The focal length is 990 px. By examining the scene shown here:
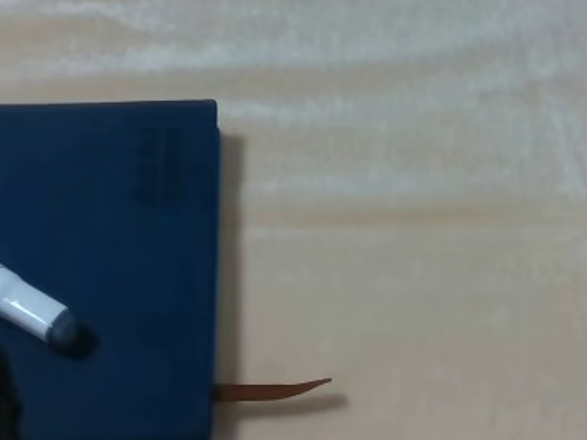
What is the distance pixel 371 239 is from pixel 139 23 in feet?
0.56

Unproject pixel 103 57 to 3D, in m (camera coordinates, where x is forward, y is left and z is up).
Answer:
(0.484, 0.092, 0.079)

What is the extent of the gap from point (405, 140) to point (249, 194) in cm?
7.8

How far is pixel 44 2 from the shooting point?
506 millimetres

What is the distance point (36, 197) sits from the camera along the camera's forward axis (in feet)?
1.36

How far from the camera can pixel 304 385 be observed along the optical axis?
14.91 inches

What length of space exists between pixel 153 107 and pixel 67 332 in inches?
4.60

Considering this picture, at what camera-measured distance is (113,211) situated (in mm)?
412

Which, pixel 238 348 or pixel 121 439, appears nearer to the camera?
pixel 121 439

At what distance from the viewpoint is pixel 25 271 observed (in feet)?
1.30

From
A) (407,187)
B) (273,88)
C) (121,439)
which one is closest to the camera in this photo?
(121,439)

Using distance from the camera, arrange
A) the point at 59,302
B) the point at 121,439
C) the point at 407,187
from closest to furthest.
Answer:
1. the point at 121,439
2. the point at 59,302
3. the point at 407,187

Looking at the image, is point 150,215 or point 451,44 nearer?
point 150,215

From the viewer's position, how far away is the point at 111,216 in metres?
0.41

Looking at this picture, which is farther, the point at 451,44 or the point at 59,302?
the point at 451,44

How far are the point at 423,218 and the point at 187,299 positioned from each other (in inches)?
4.32

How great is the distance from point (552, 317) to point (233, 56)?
0.20 metres

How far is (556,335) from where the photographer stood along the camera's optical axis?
397mm

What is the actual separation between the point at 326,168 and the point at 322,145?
0.01 meters

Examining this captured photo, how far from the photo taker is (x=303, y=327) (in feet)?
1.31

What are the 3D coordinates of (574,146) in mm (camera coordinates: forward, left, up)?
(453, -131, 34)

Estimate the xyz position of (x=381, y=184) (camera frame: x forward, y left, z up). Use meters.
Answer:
(0.441, -0.039, 0.016)

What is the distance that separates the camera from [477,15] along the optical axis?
503 millimetres
